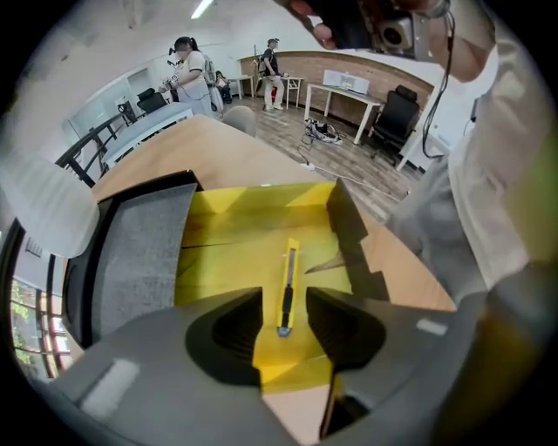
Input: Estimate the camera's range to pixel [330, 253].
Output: Pixel [330, 253] sits about 15.9 cm away.
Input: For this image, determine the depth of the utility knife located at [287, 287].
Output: Depth: 12.9 cm.
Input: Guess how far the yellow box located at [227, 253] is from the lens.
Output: Around 15.3 cm.
